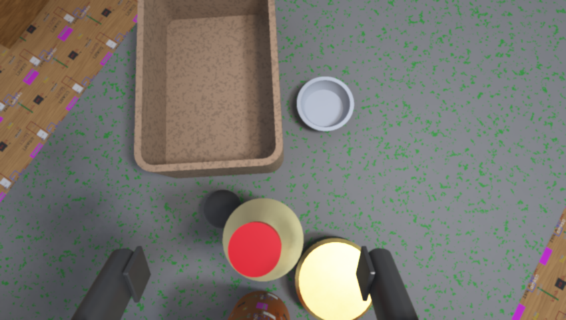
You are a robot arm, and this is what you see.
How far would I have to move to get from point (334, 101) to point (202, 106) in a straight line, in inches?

6.4 inches

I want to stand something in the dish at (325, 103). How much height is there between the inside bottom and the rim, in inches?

0.6 inches

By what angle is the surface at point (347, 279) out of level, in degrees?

0°

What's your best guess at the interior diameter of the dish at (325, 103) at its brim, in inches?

2.3 inches

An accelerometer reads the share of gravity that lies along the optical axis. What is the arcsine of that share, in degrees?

81°

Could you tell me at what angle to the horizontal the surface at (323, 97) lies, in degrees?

0°

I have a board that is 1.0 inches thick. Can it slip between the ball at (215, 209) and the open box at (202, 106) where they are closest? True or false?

False

